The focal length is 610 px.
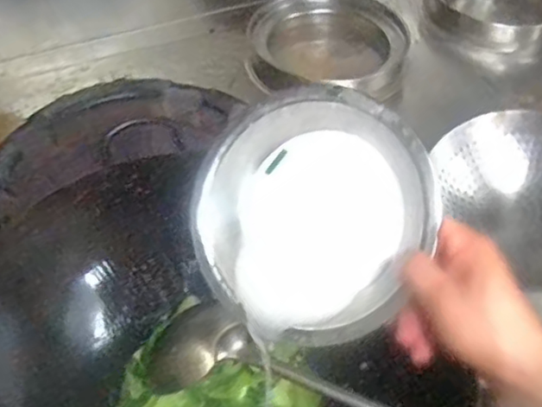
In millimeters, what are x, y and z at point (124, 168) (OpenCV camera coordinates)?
(-163, -39, 708)

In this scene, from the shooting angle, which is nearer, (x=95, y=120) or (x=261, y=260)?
(x=261, y=260)

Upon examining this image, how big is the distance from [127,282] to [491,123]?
57.9 cm

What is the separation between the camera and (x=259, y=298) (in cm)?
49.1

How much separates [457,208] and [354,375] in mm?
362

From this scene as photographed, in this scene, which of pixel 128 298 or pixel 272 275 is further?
pixel 128 298

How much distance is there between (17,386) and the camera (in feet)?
1.969

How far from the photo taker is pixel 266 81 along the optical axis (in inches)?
45.62

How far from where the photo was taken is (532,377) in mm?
371

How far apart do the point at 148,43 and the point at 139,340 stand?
2.397ft

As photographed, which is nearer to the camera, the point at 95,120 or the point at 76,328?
the point at 76,328

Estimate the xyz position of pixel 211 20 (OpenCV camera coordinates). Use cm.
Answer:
(-11.9, -36.8, 125.9)

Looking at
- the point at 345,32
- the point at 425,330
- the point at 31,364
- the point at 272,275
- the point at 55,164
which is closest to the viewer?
the point at 425,330

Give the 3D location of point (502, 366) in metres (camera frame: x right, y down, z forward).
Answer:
(0.148, 0.104, 0.380)

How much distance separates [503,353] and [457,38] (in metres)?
0.961

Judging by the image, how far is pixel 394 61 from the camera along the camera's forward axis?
3.733ft

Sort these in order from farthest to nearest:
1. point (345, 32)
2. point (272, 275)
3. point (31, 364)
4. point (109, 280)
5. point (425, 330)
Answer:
point (345, 32)
point (109, 280)
point (31, 364)
point (272, 275)
point (425, 330)

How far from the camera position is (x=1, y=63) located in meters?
1.174

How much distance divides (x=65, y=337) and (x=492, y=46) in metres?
0.979

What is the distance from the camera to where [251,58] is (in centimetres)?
117.7

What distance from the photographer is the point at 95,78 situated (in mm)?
1194

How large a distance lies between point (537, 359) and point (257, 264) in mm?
221

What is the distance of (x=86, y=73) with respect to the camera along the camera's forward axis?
1.192 m
